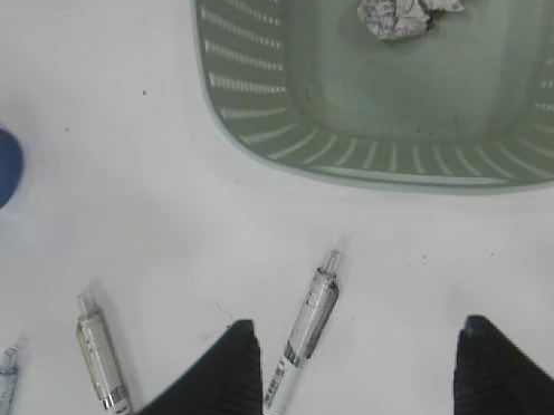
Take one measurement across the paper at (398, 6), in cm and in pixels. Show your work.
True span ~ 4.6 cm
Endpoints: (359, 6), (462, 6)
Span in pixels = 462 - 359 = 103 px
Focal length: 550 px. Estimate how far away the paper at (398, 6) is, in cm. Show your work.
Depth = focal length * true span / span in pixels = 550 * 4.6 / 103 = 24.6 cm
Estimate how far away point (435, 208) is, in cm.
27.9
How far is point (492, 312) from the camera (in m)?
0.284
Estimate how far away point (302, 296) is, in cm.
28.9
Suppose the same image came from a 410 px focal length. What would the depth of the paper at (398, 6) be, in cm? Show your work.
Depth = focal length * true span / span in pixels = 410 * 4.6 / 103 = 18.3 cm
